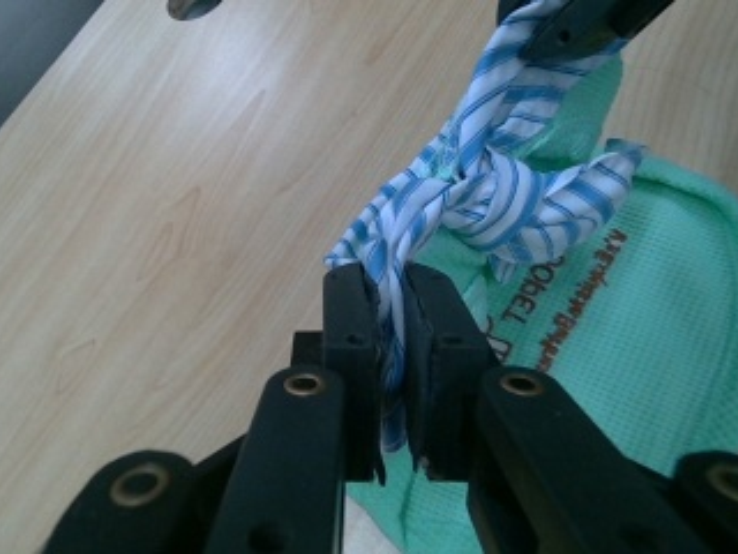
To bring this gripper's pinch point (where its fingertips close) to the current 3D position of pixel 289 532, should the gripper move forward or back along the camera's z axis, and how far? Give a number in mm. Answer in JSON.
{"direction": "back", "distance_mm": 65}

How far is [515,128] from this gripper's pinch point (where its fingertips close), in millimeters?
64

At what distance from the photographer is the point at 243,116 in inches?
11.23

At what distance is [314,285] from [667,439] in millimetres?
148

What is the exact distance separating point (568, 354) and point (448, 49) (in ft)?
0.571

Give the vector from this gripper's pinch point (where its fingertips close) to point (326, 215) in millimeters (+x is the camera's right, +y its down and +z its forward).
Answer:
(-23, -37, 135)

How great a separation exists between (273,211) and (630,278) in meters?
0.164

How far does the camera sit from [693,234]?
201 millimetres

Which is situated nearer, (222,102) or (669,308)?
(669,308)

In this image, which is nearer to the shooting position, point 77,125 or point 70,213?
point 70,213

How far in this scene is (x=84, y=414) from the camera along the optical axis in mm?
231

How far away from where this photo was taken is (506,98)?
132 mm

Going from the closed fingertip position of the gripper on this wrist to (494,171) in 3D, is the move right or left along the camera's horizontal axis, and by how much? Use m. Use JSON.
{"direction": "right", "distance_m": 0.026}

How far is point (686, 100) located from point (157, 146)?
0.274 meters

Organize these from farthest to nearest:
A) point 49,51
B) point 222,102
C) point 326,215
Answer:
point 49,51 > point 222,102 > point 326,215

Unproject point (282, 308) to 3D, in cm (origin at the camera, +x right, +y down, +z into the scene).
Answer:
(-4.1, 1.5, 23.3)

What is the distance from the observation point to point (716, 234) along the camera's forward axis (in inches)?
7.86

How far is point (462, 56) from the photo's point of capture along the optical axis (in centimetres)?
27.0

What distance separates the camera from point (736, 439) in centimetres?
17.6

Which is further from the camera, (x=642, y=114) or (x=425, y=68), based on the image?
(x=425, y=68)

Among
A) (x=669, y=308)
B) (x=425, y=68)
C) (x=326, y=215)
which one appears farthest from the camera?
(x=425, y=68)

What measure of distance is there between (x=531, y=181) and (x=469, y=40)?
0.190 metres

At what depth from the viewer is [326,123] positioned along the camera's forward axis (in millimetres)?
271

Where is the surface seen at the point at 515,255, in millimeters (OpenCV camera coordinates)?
(35, -5, 123)

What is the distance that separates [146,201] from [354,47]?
149 mm

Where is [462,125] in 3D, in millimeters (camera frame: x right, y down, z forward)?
(21, -35, 119)

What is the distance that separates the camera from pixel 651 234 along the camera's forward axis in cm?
20.5
